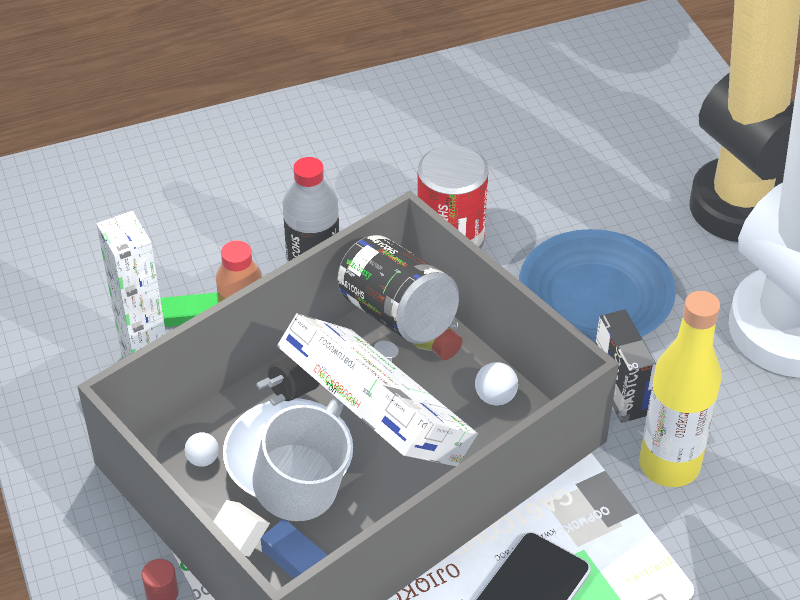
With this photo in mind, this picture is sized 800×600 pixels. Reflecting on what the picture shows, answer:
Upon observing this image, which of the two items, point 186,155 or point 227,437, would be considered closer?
point 227,437

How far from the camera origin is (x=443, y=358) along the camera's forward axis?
167.2 cm

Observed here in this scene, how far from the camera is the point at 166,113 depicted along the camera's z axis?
3.310 metres

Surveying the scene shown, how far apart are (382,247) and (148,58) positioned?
192.6cm

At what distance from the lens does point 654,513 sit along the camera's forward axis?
1570mm

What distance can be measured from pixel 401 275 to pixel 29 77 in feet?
6.586

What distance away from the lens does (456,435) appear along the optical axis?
150.9 cm

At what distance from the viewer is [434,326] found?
1595mm

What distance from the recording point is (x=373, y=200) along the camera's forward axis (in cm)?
185.3

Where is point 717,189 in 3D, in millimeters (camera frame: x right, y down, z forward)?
(347, -121, 1808)

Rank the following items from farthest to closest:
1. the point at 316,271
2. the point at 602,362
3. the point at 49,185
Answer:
the point at 49,185 > the point at 316,271 > the point at 602,362

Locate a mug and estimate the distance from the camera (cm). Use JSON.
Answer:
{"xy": [304, 457], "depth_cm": 155.7}

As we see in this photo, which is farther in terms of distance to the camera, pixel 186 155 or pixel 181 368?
pixel 186 155

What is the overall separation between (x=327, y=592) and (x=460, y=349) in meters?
0.369

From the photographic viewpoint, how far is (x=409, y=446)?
1.466 meters

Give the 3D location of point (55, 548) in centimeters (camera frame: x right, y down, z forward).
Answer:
(-32.1, 23.2, 154.3)

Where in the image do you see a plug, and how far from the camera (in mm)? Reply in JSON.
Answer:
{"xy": [287, 381], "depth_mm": 1596}

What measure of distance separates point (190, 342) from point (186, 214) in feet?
0.966

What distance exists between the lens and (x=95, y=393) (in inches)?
59.48
